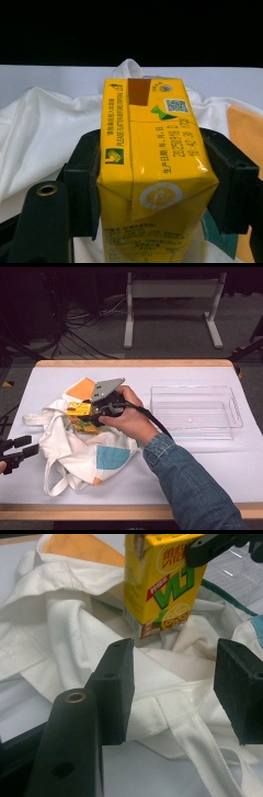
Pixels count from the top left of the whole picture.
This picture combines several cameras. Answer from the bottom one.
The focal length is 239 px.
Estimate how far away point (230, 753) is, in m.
0.195
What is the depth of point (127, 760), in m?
0.205
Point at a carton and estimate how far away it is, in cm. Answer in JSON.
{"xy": [160, 583], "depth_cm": 20.9}
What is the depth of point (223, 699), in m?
0.100
